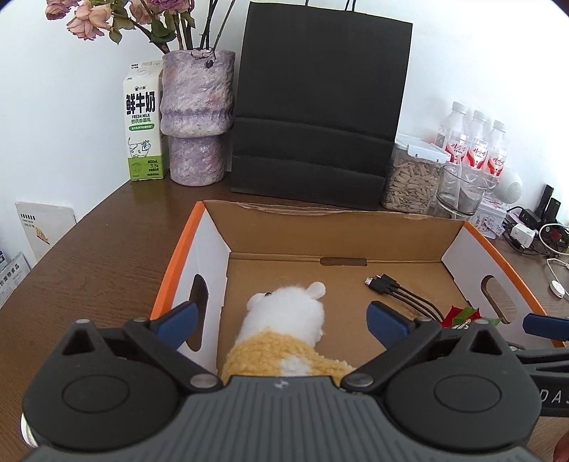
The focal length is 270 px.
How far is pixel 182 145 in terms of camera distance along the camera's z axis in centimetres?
41.2

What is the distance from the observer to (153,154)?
0.439 metres

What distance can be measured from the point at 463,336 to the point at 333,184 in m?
0.371

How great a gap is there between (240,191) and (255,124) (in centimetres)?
11.8

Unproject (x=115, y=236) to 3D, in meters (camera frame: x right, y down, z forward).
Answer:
(-0.228, -0.002, 0.310)

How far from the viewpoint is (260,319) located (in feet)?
0.563

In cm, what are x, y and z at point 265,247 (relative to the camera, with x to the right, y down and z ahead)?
(-1.9, 1.1, 29.3)

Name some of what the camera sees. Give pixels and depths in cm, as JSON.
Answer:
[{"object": "white-and-yellow plush toy", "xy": [284, 329], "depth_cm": 16.2}, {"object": "open orange-edged cardboard box", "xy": [401, 231], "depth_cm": 29.2}]

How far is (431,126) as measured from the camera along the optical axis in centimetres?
45.0

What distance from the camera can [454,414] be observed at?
40mm

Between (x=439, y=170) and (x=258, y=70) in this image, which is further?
(x=439, y=170)

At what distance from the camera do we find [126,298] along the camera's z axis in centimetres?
22.9

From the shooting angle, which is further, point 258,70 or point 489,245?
point 258,70

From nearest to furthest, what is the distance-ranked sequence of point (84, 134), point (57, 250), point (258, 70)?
point (57, 250), point (258, 70), point (84, 134)

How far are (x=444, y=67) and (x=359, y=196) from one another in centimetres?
33.7

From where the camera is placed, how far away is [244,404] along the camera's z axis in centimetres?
5.1

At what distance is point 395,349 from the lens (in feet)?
0.239

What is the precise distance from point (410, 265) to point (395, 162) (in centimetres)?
18.3
